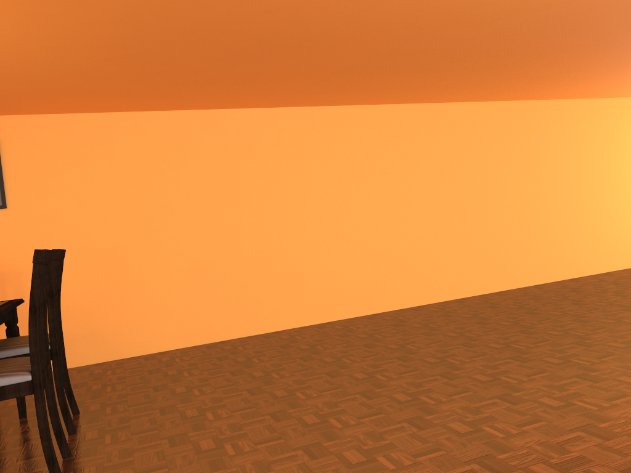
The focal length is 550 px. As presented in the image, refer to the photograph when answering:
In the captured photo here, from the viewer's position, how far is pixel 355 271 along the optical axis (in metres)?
4.43

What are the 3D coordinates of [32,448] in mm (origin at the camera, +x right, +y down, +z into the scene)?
(-1156, 864, 2232)

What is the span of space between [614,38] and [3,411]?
407 centimetres

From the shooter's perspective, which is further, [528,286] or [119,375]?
[528,286]

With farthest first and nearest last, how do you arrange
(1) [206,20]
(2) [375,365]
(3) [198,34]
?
(2) [375,365] > (3) [198,34] > (1) [206,20]

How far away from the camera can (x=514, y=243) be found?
4997mm

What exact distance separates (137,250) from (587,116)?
14.3 ft

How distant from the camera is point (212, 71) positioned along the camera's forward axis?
311cm

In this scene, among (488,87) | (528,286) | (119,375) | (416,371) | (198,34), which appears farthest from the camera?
(528,286)

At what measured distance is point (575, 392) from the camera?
2190 mm

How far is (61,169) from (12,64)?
112 centimetres

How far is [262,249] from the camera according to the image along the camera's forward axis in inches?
164

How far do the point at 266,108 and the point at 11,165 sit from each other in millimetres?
1806

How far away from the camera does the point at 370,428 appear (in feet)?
6.69

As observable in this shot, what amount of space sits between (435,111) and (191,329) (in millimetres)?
2720

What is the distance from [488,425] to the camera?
1.95 metres

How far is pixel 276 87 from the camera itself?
11.9ft

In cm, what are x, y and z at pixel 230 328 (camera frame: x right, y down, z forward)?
(-63, 69, 407)

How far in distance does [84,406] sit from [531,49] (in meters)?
3.27

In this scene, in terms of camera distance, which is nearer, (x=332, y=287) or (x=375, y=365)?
(x=375, y=365)

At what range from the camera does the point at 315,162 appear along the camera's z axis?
4327mm

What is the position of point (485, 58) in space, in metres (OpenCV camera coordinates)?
(1.09, -1.13, 3.49)

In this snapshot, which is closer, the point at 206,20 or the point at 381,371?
the point at 206,20
